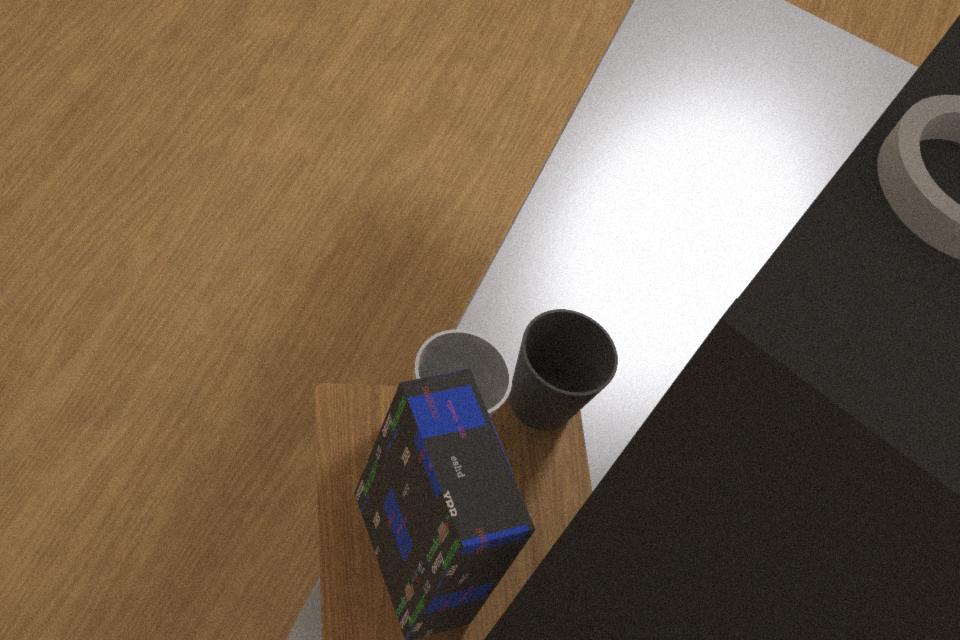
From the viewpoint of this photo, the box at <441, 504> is 1.04 m away.
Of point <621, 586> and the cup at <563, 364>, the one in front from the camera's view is point <621, 586>.
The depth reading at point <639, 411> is 1.37 m.
